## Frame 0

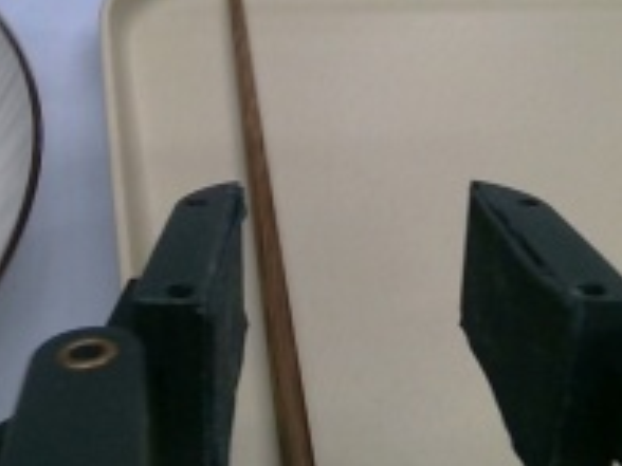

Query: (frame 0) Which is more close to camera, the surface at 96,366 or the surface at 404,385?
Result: the surface at 96,366
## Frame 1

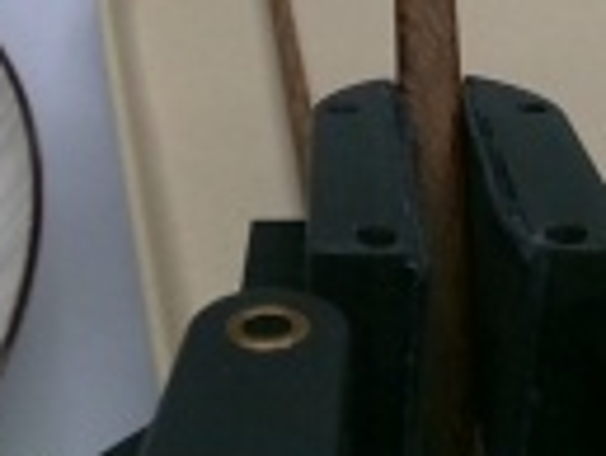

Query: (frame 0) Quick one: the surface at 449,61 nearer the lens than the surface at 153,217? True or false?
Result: false
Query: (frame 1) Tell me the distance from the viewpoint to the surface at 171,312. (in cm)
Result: 19.2 centimetres
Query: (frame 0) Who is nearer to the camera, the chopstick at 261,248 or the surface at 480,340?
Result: the surface at 480,340
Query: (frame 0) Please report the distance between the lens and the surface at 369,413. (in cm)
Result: 15.2 centimetres
